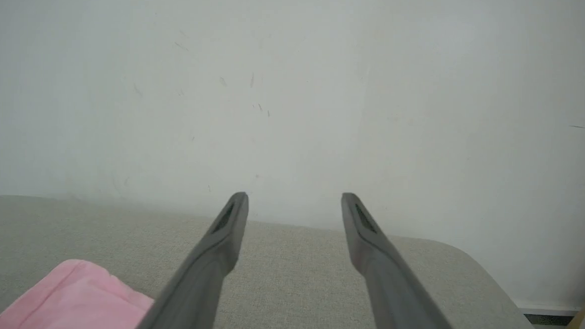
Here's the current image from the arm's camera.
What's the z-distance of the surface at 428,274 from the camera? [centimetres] Depth: 37.2 cm.
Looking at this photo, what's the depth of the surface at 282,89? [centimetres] Looks like 53.7 cm.
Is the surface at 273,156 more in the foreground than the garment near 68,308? No.
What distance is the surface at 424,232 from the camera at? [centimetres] Approximately 58.6 cm.
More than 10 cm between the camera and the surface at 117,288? Yes.
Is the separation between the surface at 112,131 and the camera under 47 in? Yes.
